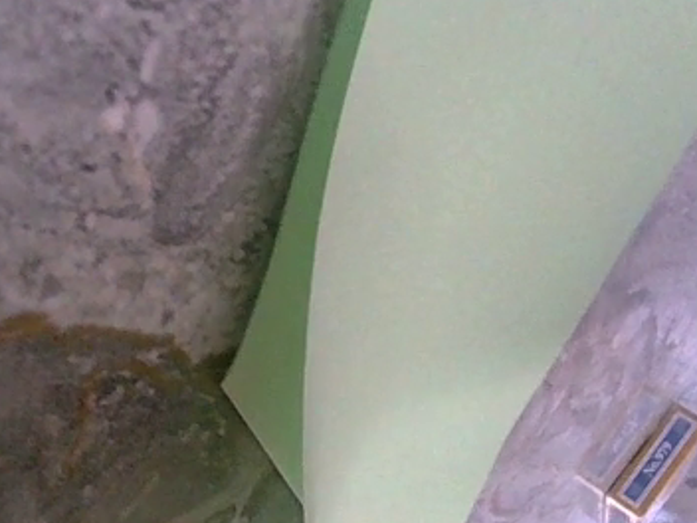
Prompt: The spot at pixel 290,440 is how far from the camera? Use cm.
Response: Roughly 8.7cm.

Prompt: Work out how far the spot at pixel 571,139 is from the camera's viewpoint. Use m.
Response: Roughly 0.118m.

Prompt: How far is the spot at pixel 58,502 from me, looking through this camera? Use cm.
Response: Roughly 7.1cm.

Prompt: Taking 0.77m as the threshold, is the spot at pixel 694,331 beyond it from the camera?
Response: No.

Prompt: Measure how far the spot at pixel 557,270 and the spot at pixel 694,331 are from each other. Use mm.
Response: Roughly 201mm.

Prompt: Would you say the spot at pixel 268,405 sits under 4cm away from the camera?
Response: No.

